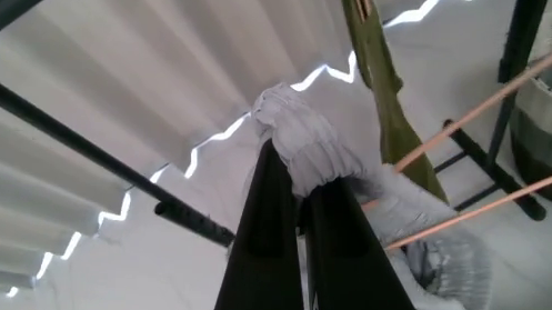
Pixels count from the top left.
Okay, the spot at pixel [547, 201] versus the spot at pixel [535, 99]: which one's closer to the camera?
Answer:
spot at pixel [535, 99]
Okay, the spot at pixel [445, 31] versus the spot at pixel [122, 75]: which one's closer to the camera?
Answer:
spot at pixel [122, 75]
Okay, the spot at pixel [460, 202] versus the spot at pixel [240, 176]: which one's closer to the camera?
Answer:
spot at pixel [460, 202]
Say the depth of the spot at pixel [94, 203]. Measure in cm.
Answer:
155.9
